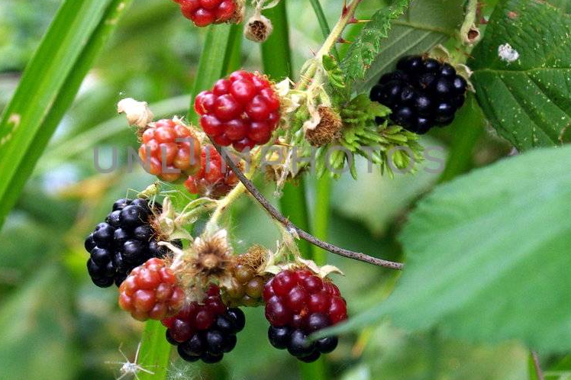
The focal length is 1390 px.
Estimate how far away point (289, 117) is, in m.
0.27
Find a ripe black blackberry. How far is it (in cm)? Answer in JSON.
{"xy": [420, 94], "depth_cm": 28.4}
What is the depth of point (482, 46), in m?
0.30
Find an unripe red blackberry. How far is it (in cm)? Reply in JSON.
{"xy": [302, 312], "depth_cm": 26.1}
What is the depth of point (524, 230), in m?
0.22
